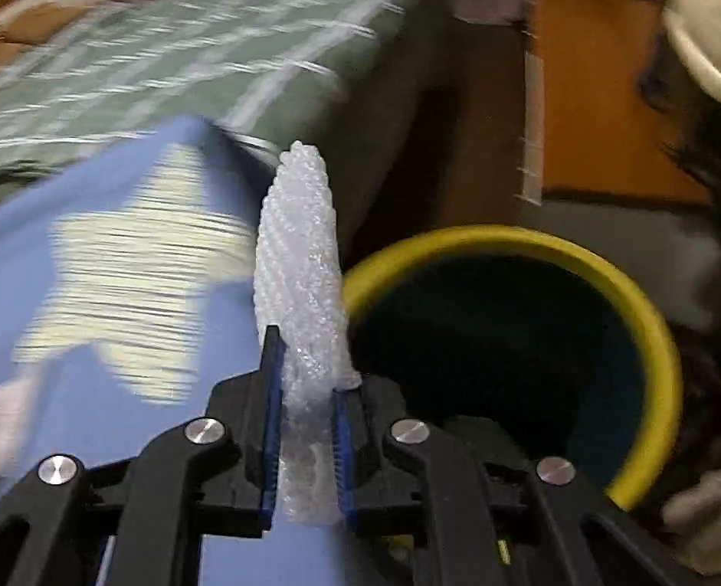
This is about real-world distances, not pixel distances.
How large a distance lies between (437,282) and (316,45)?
2.841 feet

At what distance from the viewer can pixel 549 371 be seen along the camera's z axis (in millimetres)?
390

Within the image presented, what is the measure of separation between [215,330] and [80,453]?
0.111 m

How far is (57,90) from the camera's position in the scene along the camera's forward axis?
1337mm

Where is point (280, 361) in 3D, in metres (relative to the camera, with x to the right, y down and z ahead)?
(-0.017, 0.015, 0.100)

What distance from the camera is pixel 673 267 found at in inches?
22.36

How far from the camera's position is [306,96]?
0.863 metres

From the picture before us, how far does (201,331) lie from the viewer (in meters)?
0.268

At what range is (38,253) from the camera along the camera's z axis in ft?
1.133

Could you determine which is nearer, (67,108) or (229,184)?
(229,184)

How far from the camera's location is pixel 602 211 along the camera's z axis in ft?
1.809

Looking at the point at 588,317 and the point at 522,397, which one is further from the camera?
the point at 522,397

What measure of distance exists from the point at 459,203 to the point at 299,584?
1457 mm

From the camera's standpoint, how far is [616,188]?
0.537 metres

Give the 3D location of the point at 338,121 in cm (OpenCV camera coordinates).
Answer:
(-4.5, -38.1, 100.1)

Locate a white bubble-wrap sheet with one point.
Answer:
[300,275]

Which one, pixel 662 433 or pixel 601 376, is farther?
pixel 601 376

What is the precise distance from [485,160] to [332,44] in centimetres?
84.3
